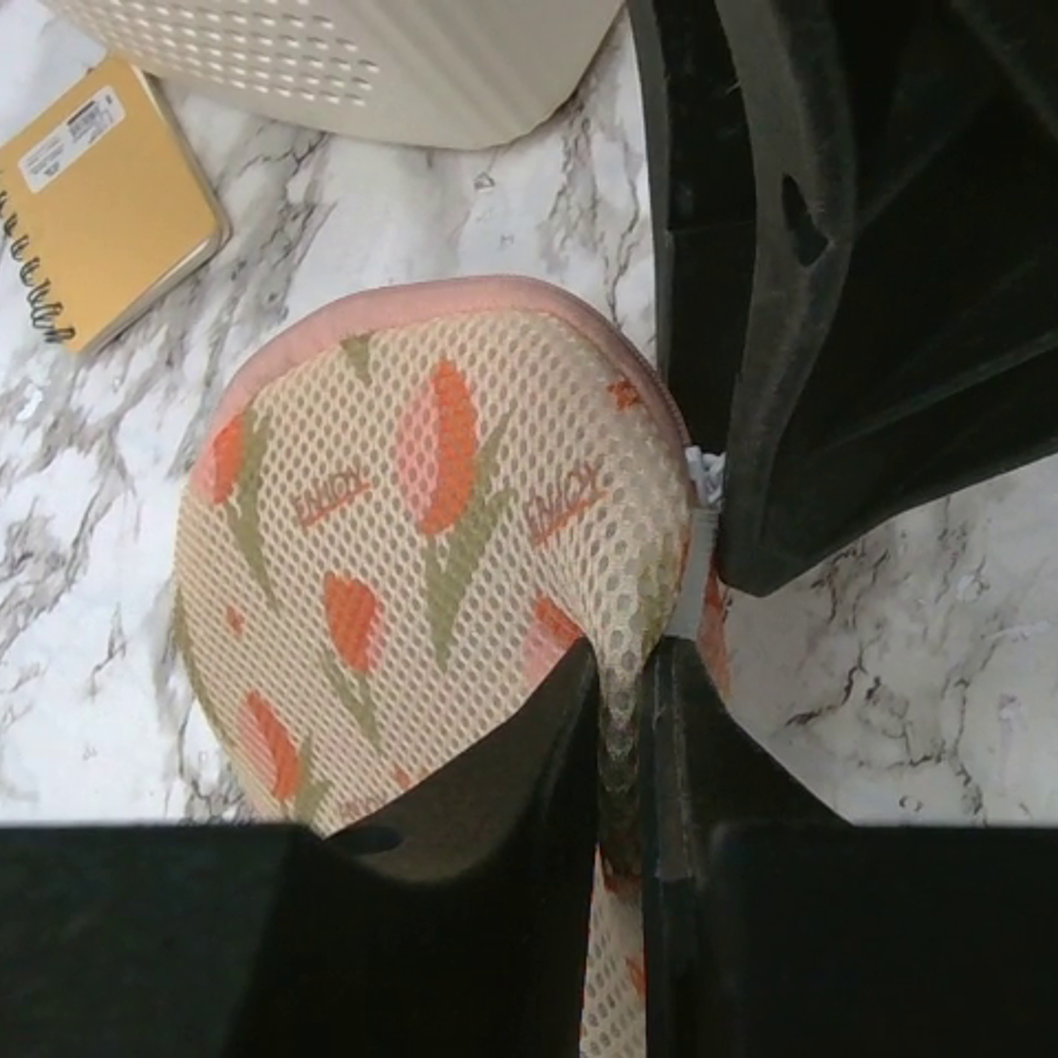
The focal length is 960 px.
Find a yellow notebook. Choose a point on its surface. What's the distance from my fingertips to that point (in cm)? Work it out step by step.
Where the fingertips would meet: pixel (627, 660), depth ≈ 14.9 cm
Yellow notebook: pixel (104, 199), depth ≈ 37.1 cm
Forward = object depth − fingertip depth = 37.1 − 14.9 = 22.2 cm
Right of the fingertips ≈ -21.6 cm
Down from the fingertips ≈ -15.2 cm
Total distance = √(forward² + right² + down²) = √(22.2² + (-21.6)² + (-15.2)²) = 34.5 cm
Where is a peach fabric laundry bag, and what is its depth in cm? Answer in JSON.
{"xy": [441, 494], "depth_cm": 16.4}
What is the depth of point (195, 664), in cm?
21.7
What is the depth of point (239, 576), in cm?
20.0
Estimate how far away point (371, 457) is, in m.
0.174
